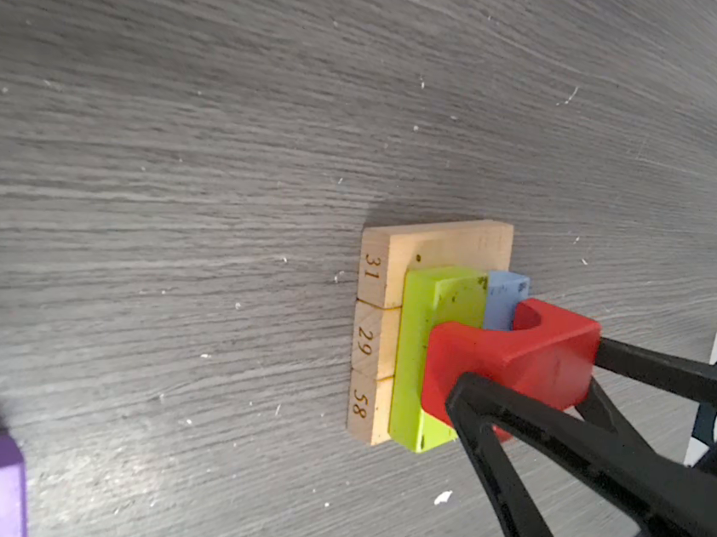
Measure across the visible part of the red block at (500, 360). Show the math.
Real span ≈ 6.0 cm
Edge pixels: (426, 370), (597, 347)
Span in the image = √((597 − 426)² + (370 − 347)²) = 173 px
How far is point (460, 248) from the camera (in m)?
0.215
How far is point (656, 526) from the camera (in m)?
0.122
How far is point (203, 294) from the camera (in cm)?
16.6
